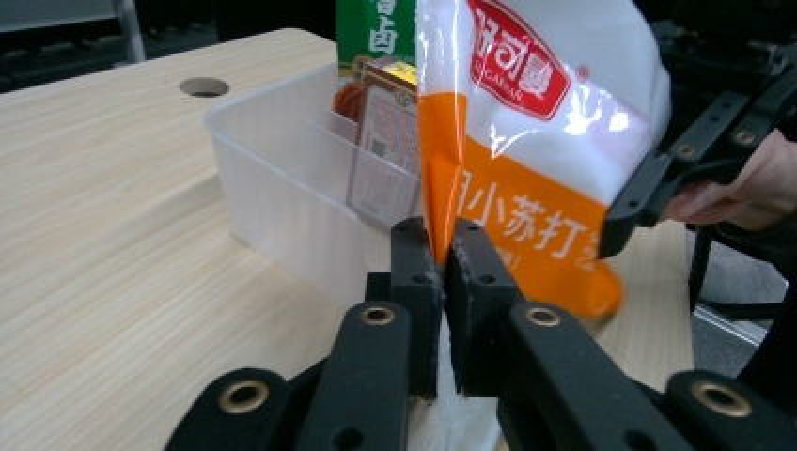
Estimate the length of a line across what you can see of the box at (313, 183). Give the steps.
Actual size ≈ 10.2 cm
Edge pixels: (241, 237), (359, 150)
Apparent size = √((359 − 241)² + (237 − 150)²) = 147 px
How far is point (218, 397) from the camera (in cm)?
5.5
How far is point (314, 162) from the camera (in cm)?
33.8
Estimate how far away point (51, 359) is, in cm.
20.7
